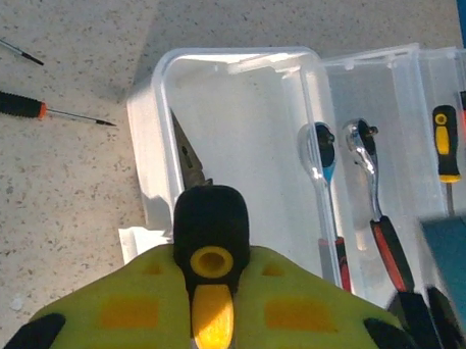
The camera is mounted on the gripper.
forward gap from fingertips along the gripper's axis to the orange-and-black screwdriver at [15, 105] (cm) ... 16
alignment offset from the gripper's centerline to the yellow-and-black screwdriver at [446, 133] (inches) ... right: 7 and down: 3
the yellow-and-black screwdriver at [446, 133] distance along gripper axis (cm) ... 21
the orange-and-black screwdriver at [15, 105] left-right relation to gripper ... left
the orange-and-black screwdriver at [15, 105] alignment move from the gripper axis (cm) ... left: 13 and down: 3
